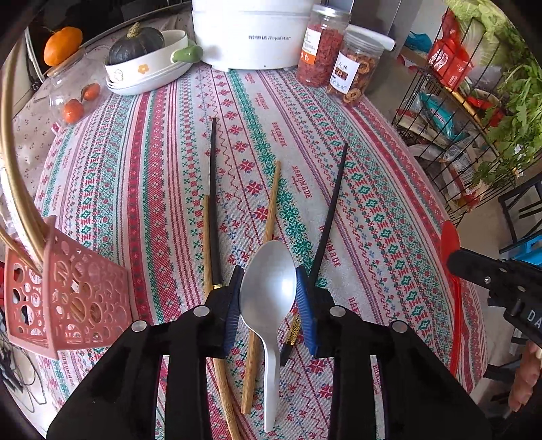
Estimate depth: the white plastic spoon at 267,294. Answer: 11.4 centimeters.
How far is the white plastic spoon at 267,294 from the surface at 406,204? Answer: 20.1 centimeters.
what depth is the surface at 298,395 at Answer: 12.5 centimeters.
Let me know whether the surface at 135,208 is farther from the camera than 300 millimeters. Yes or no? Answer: No.
